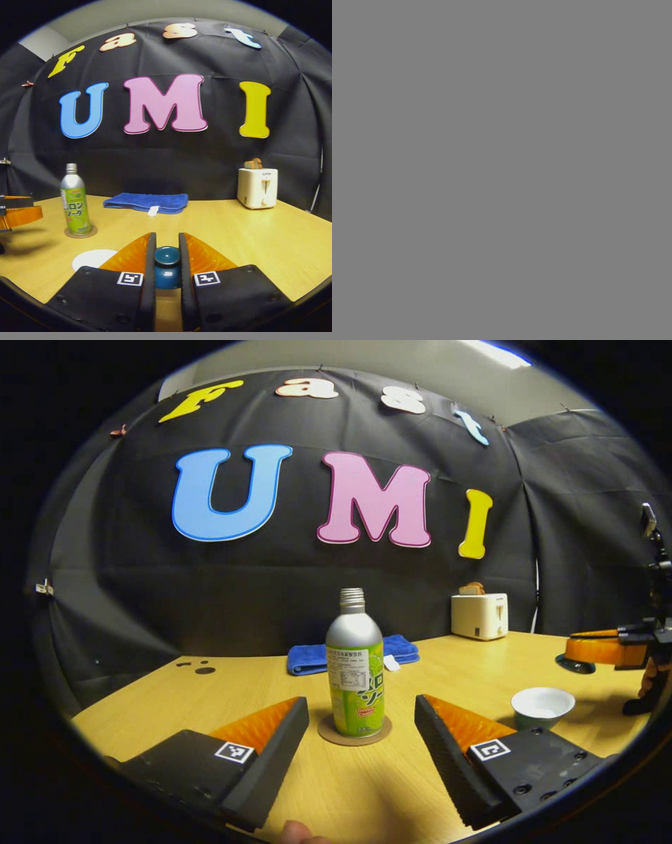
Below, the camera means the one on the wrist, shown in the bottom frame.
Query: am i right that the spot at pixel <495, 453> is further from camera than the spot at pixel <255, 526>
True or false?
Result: true
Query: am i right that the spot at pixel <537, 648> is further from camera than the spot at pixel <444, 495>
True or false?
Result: false
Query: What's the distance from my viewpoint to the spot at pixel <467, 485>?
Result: The photo places the spot at pixel <467, 485> at a depth of 658 millimeters.
